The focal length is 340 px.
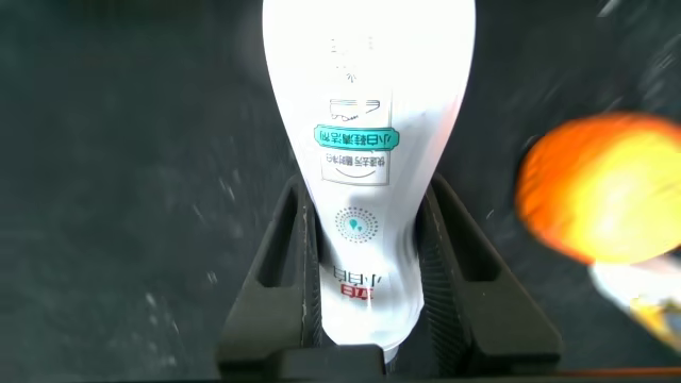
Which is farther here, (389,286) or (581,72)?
(581,72)

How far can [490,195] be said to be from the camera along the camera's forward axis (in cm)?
21.6

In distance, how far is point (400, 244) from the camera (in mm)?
98

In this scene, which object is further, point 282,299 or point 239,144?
point 239,144

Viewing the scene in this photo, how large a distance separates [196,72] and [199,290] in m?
0.136

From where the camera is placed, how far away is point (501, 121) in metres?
0.202

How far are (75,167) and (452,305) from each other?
0.709 feet

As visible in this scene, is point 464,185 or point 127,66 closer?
point 127,66

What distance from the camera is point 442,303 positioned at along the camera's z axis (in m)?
0.085

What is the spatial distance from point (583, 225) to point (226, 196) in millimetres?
186

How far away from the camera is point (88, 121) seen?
0.620ft

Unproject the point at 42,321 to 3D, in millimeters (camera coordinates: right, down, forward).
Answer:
(-193, 87, 225)

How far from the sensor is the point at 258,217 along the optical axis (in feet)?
0.695

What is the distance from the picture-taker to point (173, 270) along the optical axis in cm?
21.9

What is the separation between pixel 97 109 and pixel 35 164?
0.167 ft

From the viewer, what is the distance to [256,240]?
0.216 m

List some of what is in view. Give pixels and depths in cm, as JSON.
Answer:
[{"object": "wavy white bottle", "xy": [367, 160], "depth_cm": 8.0}]

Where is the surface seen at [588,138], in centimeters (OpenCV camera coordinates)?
(12.0, -2.4, 15.9)
